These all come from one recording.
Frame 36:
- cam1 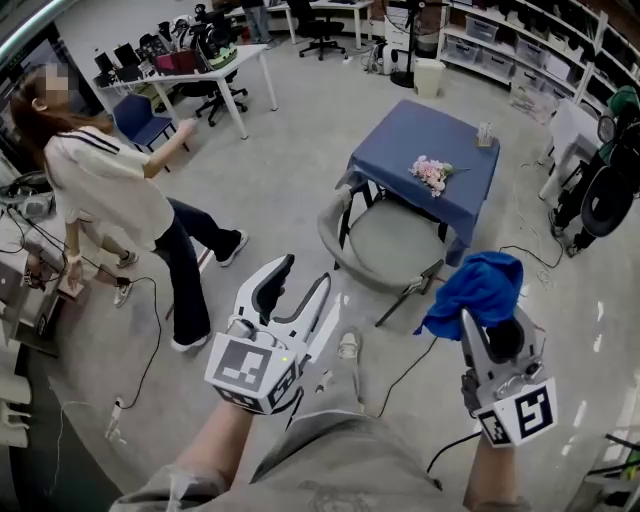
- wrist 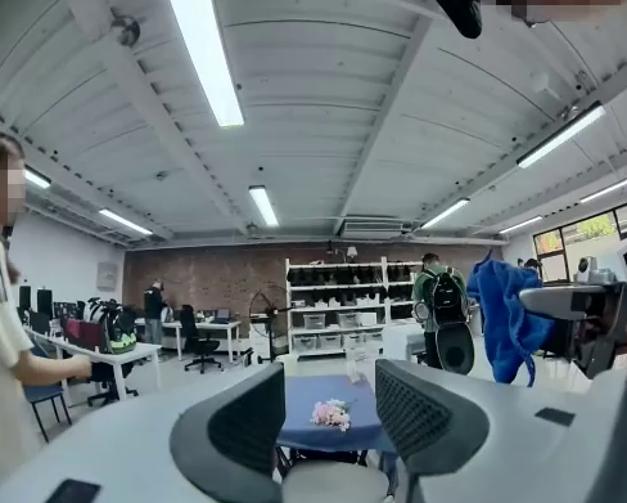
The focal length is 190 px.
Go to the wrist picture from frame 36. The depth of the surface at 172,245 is 4.24 metres.
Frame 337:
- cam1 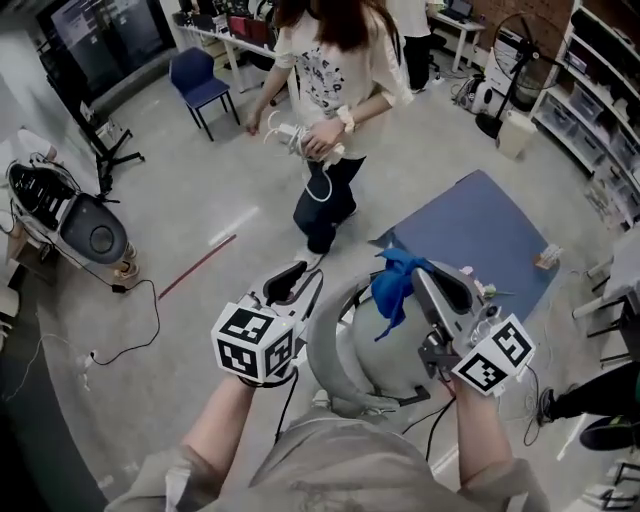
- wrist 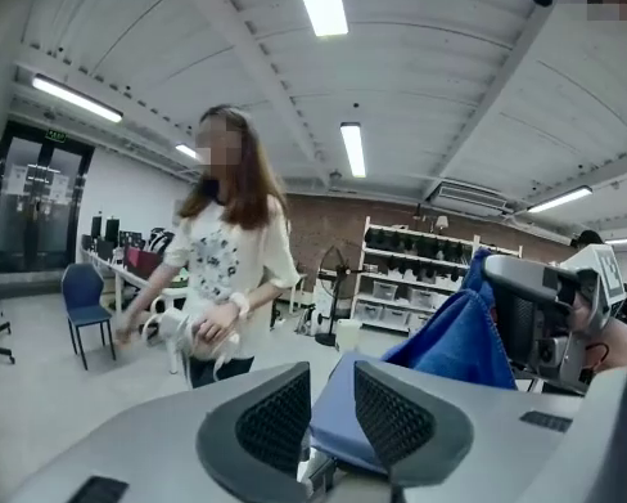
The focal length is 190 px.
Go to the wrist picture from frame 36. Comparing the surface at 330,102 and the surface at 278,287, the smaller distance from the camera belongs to the surface at 330,102.
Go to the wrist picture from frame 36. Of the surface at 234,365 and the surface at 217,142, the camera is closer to the surface at 217,142.
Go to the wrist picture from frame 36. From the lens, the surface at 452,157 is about 2.06 metres away.
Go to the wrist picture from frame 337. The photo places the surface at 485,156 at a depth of 1.90 metres.
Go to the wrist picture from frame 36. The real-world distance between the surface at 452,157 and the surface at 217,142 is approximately 2.83 metres.
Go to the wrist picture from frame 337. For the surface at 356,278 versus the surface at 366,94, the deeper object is the surface at 356,278.
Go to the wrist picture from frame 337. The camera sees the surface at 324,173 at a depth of 3.51 metres.
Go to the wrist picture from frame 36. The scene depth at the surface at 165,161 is 2.03 metres.
